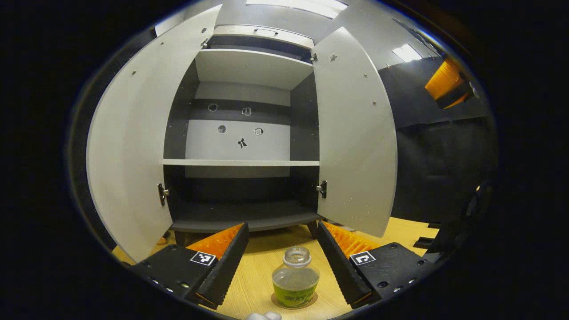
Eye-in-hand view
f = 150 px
From where the camera is, is point 264,143 the more distant one compared to point 330,170? Return a boolean.
True
Range to point 244,62? Use a full sentence.
The z-distance from the camera to point 244,62 is 0.406 m.
Which has the lower depth value, point 367,84 or point 192,136? Use a full sentence.
In the depth comparison of point 367,84 and point 192,136, the closer one is point 367,84.
What's the depth to point 179,147? Use a full sentence.
From the viewpoint of this photo, point 179,147 is 0.409 m away.
How far does the camera sit from point 234,93? Use a full sentence.
The distance between the camera and point 234,93 comes out to 0.566 m.
How much distance lies between point 179,147 and point 234,93, point to point? Tell me briefly.
Straight-line distance, point 179,147 to point 234,93: 0.372 m.
